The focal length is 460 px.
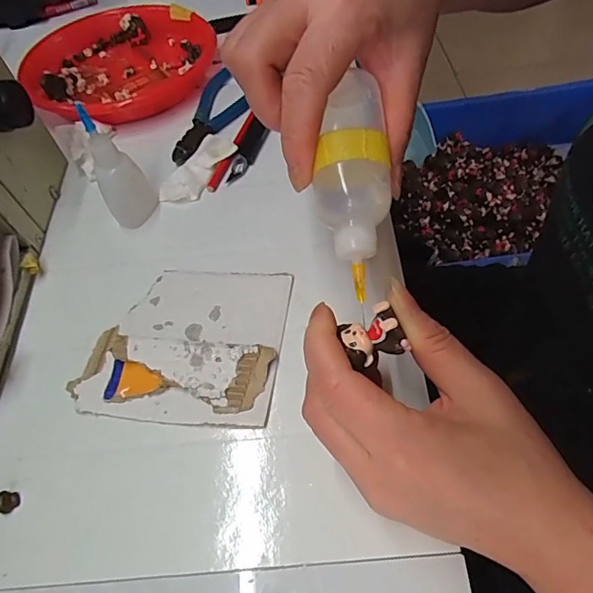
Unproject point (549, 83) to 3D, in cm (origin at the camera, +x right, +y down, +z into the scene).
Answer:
(47.2, -39.5, 86.0)

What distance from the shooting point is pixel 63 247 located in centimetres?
34.6

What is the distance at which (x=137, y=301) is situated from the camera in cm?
31.3

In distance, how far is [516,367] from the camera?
307mm

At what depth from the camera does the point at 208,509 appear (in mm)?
240

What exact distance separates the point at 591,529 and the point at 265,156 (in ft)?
1.048

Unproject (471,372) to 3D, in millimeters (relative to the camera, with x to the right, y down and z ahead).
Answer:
(76, 33, 197)

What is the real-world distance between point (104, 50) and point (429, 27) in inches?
14.94

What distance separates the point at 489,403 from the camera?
0.191 metres

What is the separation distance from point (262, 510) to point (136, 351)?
0.118m

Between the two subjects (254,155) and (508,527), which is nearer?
(508,527)

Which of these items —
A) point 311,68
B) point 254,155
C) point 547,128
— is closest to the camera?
point 311,68

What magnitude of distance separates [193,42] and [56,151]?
0.646ft

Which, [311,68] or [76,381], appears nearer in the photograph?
[311,68]

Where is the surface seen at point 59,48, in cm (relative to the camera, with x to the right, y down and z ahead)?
(-23.1, -24.2, 47.2)

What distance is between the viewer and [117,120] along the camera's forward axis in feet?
1.342

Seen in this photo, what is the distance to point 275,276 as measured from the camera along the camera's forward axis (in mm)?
312

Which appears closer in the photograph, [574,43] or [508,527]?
[508,527]

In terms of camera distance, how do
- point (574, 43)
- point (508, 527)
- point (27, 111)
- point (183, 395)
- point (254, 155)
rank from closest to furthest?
point (508, 527) → point (183, 395) → point (27, 111) → point (254, 155) → point (574, 43)

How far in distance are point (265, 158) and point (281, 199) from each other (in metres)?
0.046

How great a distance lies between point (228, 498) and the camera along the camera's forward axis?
24.1 cm

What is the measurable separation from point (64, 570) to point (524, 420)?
0.751 feet

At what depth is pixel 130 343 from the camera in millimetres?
283
